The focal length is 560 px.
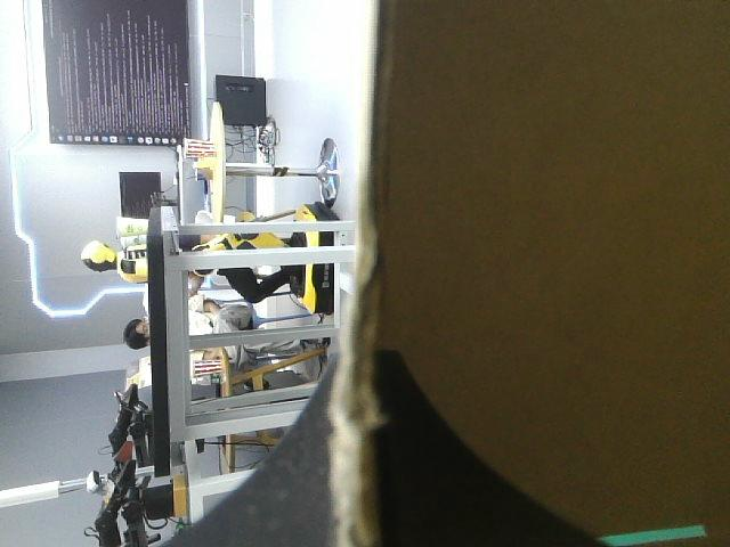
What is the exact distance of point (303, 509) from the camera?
0.213 ft

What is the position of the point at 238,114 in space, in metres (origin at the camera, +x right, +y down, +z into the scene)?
(-0.989, -1.067, 4.602)

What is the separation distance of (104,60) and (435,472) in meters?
4.977

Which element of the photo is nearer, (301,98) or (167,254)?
(167,254)

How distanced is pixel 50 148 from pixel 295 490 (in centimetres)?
502.8

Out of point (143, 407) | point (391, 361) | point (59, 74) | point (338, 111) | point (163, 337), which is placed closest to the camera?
point (391, 361)

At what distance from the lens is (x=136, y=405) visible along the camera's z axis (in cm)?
213.5

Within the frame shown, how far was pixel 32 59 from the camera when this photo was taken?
14.060ft

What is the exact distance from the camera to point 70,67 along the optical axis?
4.350 m

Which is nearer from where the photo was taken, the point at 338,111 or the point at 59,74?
the point at 338,111

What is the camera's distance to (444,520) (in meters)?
0.062

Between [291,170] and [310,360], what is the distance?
1.280 meters

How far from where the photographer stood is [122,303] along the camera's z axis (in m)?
4.756

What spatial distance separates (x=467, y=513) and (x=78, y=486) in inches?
85.09

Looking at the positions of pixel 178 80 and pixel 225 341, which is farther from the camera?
pixel 178 80

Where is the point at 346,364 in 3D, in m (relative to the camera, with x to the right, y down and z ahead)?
(-0.003, 0.023, 0.108)

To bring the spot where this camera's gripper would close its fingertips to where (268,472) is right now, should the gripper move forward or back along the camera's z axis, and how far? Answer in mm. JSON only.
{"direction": "back", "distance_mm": 45}

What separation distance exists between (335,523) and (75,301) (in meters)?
5.179

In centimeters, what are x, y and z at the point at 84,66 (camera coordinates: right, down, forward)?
(-211.4, -137.4, 437.2)

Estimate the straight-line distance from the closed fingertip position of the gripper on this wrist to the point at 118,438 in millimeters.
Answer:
2322

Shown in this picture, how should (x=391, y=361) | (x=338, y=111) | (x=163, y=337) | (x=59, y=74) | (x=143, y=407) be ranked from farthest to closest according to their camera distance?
(x=59, y=74) > (x=338, y=111) > (x=143, y=407) > (x=163, y=337) > (x=391, y=361)

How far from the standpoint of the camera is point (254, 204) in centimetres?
479.9

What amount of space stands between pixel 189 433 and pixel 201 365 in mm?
1934

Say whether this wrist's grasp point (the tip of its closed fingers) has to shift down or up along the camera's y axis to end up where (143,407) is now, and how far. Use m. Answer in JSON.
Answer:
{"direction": "down", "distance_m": 0.579}

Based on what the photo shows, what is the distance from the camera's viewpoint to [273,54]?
4.498 metres

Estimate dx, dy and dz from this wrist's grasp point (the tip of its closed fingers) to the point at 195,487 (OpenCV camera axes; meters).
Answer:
(-0.460, 0.642, 1.461)

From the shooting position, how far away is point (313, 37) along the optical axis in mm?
3489
